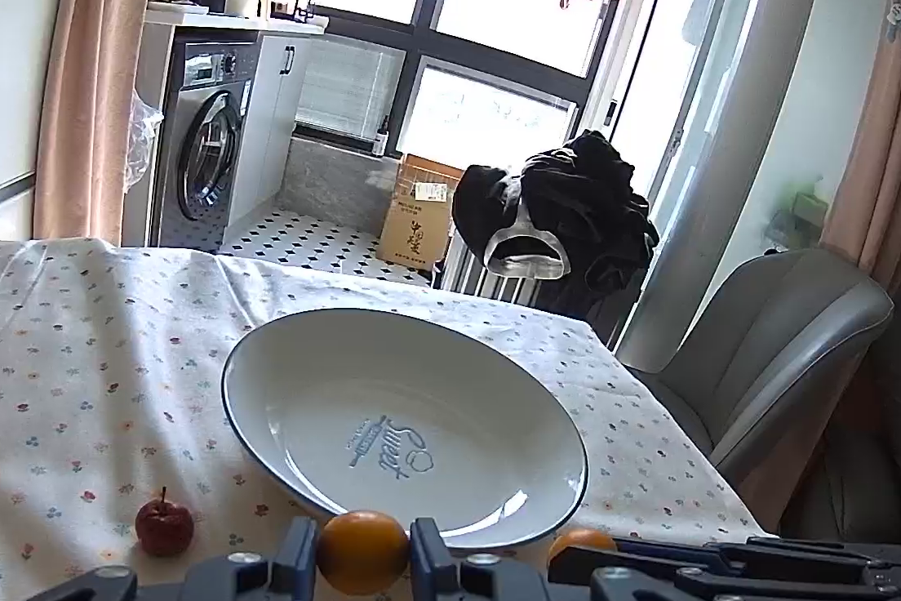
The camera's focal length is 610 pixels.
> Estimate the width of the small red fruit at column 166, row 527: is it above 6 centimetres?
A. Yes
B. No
B. No
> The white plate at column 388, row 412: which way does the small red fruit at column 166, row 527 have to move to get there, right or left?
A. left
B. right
B. right
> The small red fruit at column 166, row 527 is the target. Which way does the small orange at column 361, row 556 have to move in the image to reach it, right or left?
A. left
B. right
A. left
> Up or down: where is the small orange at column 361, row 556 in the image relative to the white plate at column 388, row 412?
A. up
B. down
B. down
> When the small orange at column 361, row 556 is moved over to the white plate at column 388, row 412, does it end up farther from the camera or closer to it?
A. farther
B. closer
A. farther
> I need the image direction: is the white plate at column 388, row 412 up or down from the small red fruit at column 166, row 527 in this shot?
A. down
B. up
B. up
